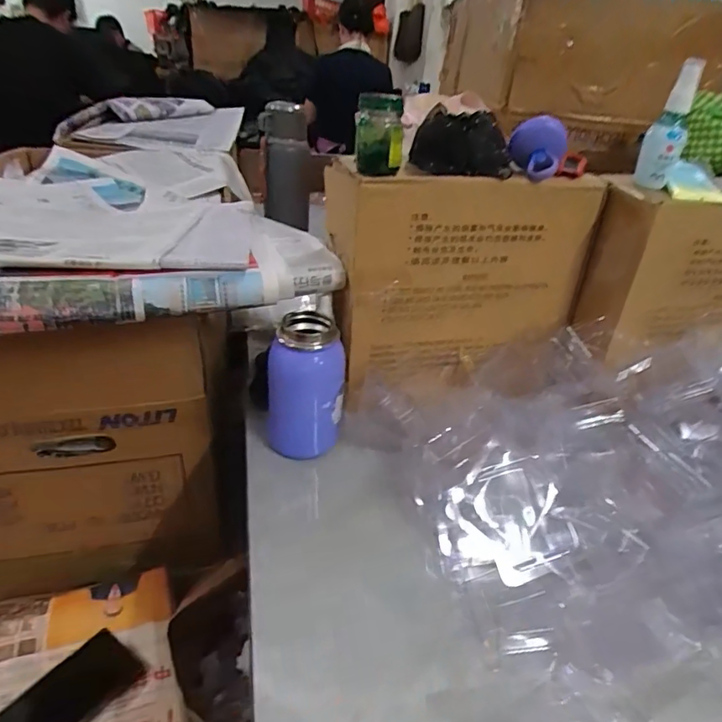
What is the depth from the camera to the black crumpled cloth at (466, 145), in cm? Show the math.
Opposite edges: (408, 155), (509, 155)
Real span across the view ~ 10.1 cm
Span in the image = 509 - 408 = 101 px
Focal length ~ 510 px
Depth = focal length * real span / span in the image = 510 * 10.1 / 101 = 51.0 cm
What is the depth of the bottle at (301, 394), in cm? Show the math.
Opposite edges: (307, 311), (305, 459)
Real span across the view ~ 14.9 cm
Span in the image = sqrt((307 - 305)**2 + (459 - 311)**2) = 148 px
Depth = focal length * real span / span in the image = 510 * 14.9 / 148 = 51.3 cm
